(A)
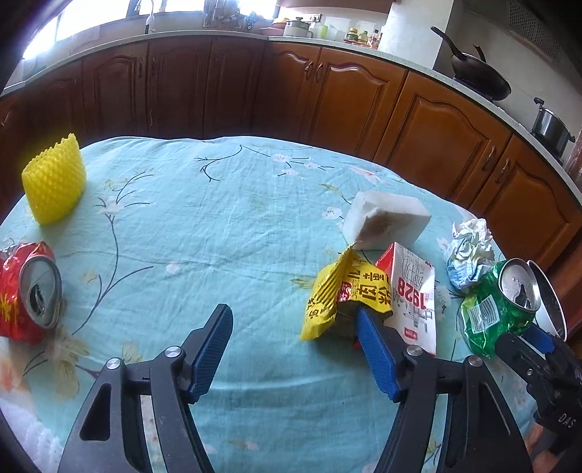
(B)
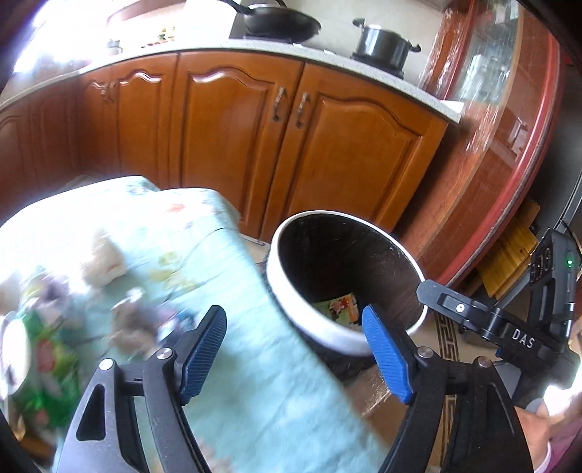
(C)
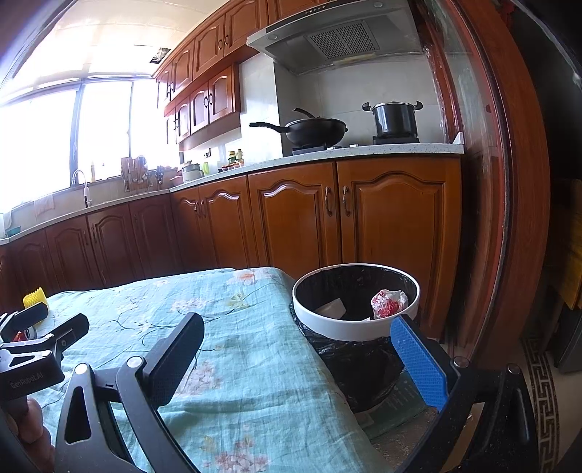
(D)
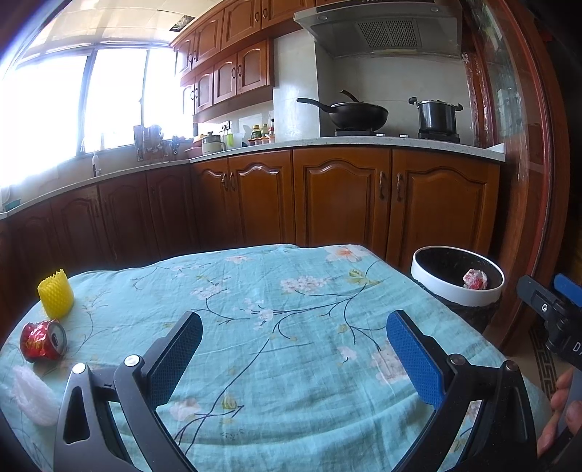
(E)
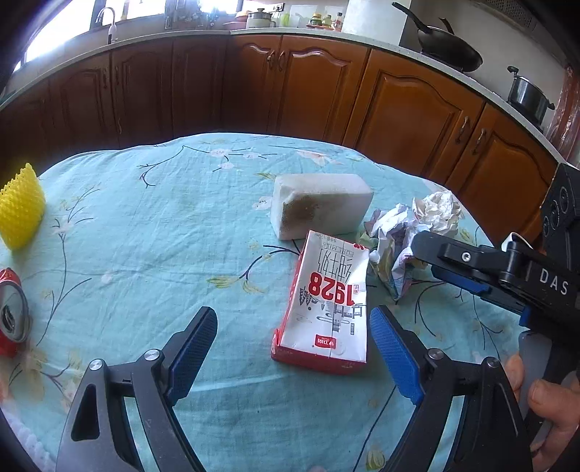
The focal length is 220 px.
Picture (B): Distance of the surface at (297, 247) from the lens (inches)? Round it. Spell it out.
Twelve inches
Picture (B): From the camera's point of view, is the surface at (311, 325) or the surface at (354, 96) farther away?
The surface at (354, 96)
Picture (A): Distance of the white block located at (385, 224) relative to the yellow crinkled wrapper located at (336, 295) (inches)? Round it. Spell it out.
Four inches
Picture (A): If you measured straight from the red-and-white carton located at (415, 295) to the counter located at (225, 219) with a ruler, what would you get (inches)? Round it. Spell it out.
Six inches
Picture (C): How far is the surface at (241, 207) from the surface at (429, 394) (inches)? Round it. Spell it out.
Forty-three inches
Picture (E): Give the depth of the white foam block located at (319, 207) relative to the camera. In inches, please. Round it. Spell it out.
Seven inches
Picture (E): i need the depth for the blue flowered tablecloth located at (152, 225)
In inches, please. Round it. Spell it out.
Seven inches
